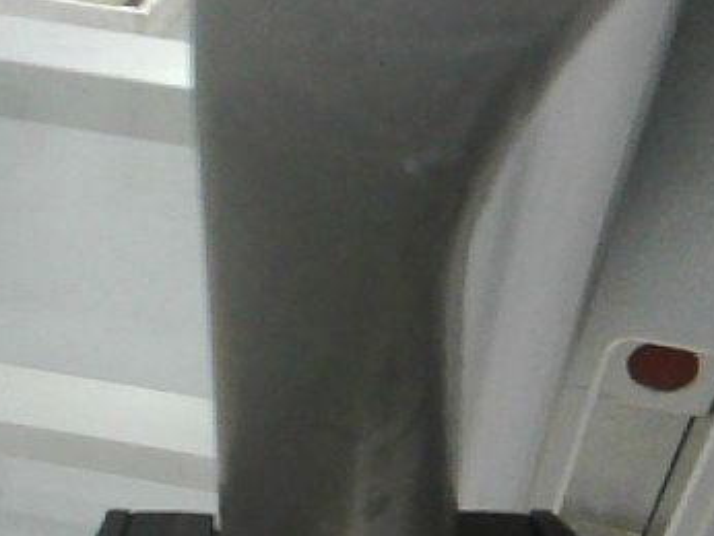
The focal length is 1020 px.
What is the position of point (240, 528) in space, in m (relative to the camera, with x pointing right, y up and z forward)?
(-0.010, -0.023, 0.088)

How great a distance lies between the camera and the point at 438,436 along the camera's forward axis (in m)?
0.08

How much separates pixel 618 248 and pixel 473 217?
0.478 ft

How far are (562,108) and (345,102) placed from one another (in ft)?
0.47

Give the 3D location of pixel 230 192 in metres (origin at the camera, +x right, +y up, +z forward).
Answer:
(-0.008, 0.005, 0.068)

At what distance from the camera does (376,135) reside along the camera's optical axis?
0.06 meters

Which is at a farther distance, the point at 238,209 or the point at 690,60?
the point at 690,60

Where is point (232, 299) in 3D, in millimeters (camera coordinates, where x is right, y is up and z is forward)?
(-9, -2, 73)

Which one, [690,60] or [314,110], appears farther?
[690,60]

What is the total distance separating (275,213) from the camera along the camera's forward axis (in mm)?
66

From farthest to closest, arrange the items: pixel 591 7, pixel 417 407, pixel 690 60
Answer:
pixel 690 60 → pixel 417 407 → pixel 591 7

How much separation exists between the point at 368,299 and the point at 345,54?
0.057ft

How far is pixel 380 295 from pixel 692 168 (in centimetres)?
14.0

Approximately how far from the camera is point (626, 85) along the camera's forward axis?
0.633ft

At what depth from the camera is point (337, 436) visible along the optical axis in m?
0.08

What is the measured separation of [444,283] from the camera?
0.07m

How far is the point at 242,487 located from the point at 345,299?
0.97 inches

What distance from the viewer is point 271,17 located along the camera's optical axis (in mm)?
60

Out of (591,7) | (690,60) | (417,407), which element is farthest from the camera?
(690,60)

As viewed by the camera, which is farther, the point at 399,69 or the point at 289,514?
the point at 289,514

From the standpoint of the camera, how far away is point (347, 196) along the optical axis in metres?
0.06

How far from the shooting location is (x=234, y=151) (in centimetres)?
6.6
